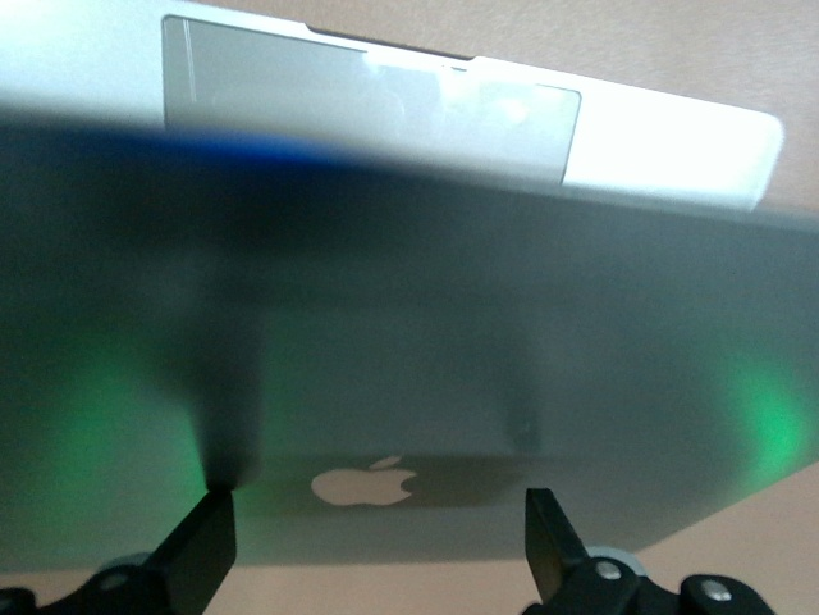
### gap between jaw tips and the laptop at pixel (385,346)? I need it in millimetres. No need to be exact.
My estimate: 69 mm.

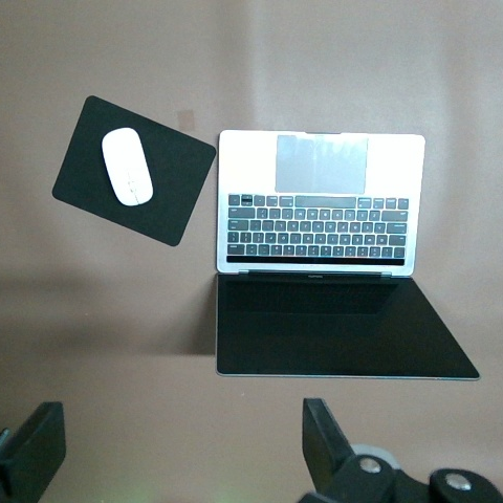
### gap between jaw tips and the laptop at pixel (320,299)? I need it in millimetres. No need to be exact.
My estimate: 448 mm.

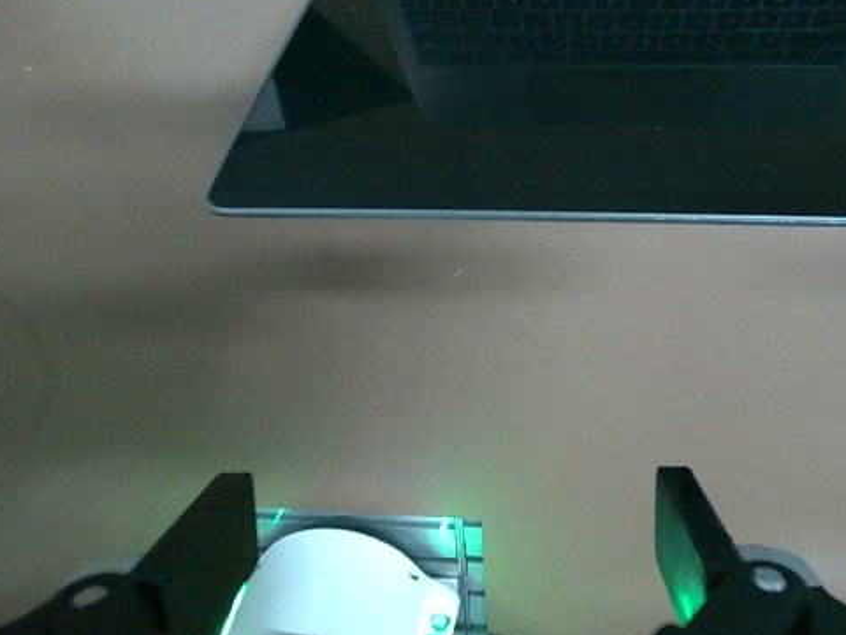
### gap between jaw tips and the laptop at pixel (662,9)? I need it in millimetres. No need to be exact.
My estimate: 212 mm.

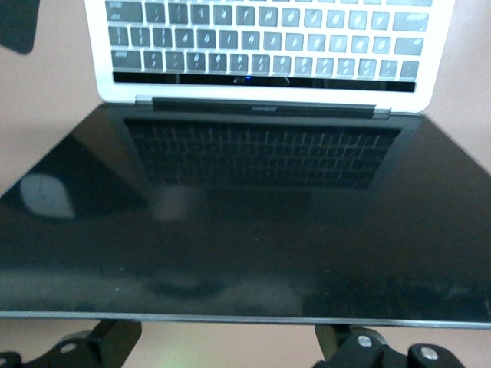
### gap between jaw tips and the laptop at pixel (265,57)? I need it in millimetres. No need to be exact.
My estimate: 199 mm.

